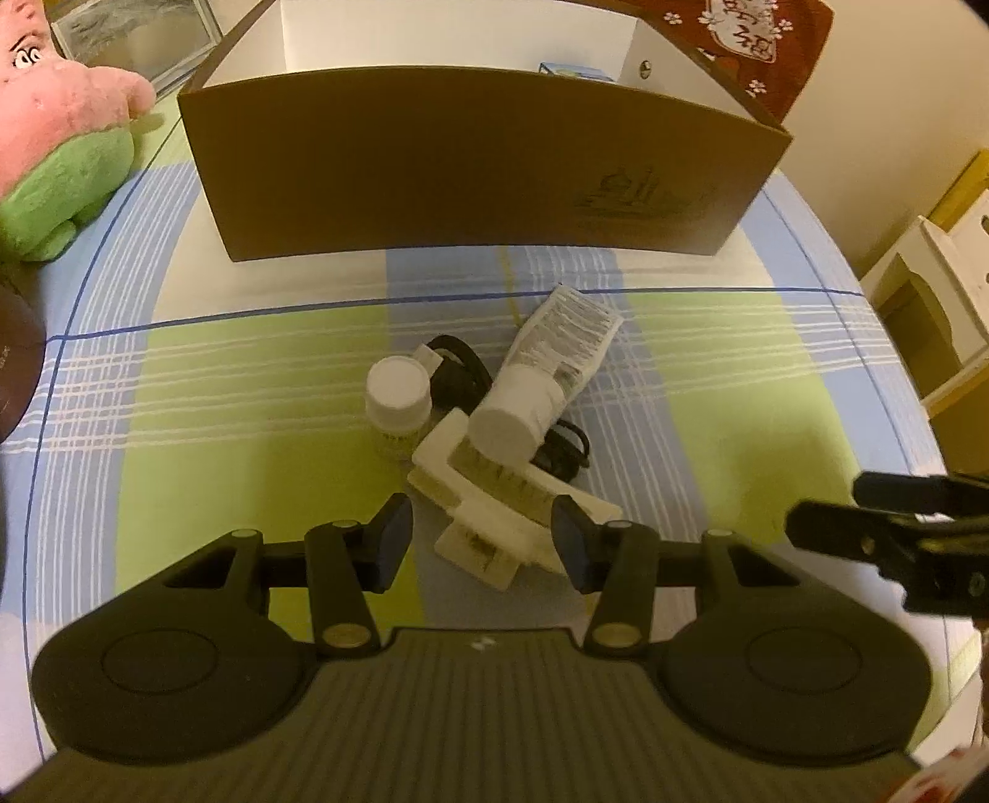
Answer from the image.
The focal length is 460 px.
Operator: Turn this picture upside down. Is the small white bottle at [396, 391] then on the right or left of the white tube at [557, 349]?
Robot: right
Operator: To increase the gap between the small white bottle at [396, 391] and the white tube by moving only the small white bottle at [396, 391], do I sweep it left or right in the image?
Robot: left
